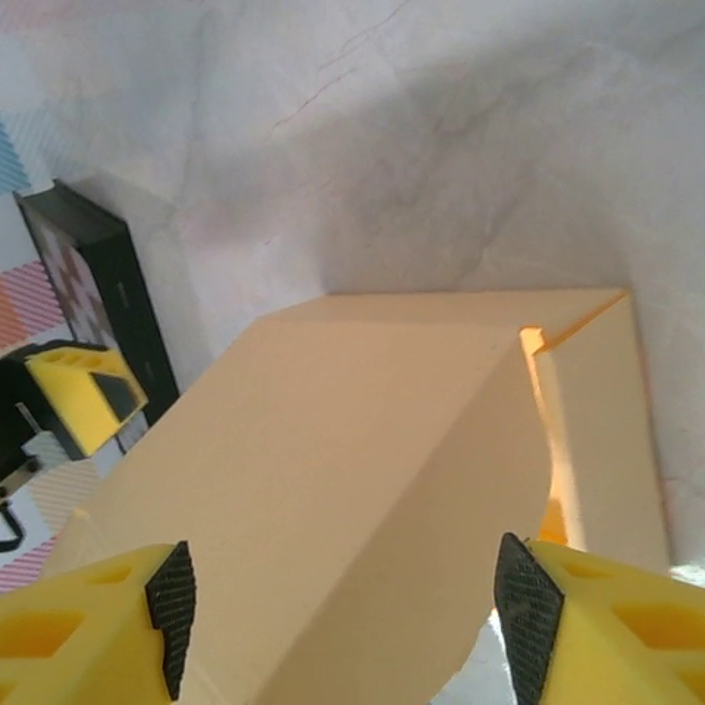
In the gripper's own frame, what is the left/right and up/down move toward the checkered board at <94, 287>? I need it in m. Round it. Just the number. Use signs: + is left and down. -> [0.20, 0.08]
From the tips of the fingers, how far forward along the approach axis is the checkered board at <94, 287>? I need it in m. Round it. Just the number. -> 0.37
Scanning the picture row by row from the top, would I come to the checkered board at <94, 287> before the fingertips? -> yes
